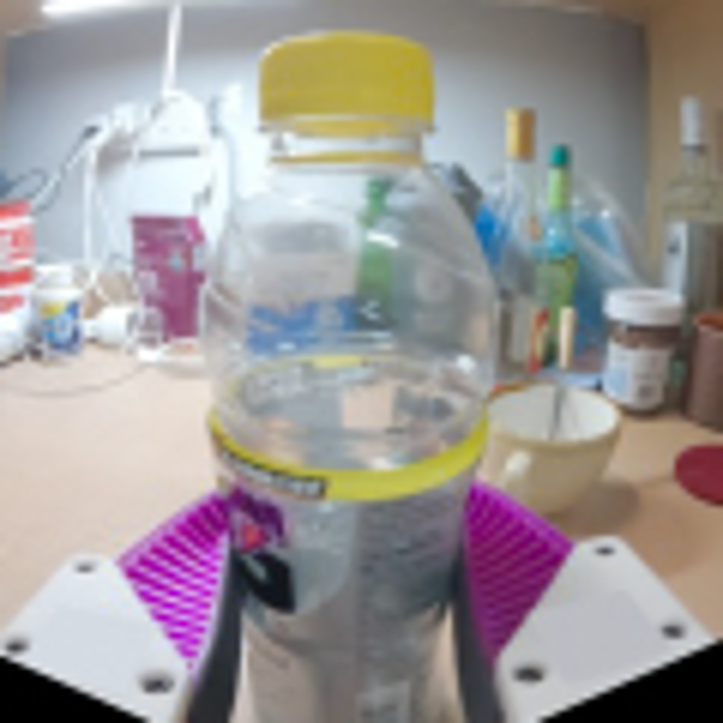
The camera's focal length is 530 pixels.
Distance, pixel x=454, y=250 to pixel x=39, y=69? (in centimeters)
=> 90.0cm.
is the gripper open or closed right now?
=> partly open, around a bottle
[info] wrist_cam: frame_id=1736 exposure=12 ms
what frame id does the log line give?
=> 1736
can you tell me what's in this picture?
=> a gripper with purple ribbed fingers is around a clear plastic bottle with a yellow cap, with a cream cup, a jar and more bottles on the light tabletop behind it.
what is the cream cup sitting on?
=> the light tan tabletop
